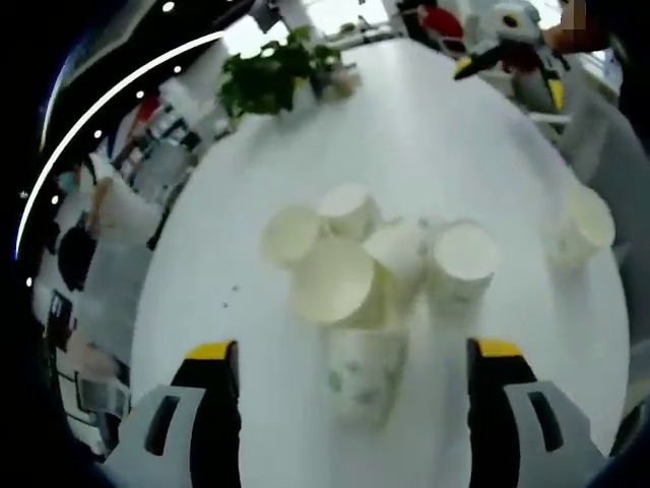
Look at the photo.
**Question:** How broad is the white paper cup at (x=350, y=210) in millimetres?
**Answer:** 53

